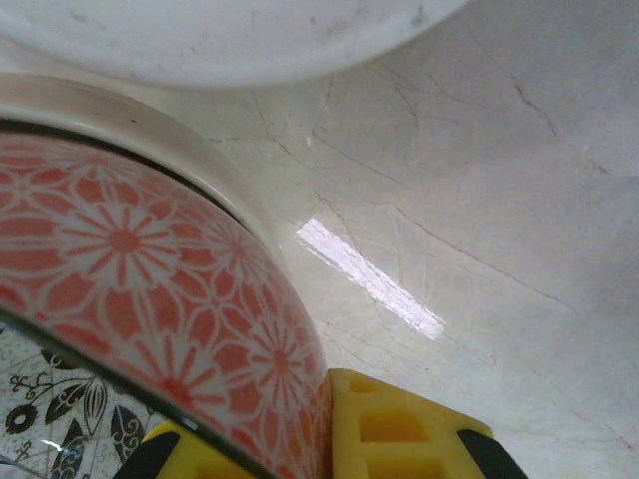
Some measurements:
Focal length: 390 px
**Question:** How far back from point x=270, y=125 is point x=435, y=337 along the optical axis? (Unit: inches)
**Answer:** about 1.7 inches

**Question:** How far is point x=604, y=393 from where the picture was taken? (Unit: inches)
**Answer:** about 7.2 inches

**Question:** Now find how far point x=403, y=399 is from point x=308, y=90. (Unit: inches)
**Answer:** about 3.7 inches

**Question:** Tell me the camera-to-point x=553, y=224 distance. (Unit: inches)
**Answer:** about 5.5 inches

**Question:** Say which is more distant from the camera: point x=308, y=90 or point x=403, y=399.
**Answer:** point x=308, y=90

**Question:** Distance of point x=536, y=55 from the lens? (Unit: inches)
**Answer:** about 4.4 inches

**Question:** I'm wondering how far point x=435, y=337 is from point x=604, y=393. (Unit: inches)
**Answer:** about 3.5 inches

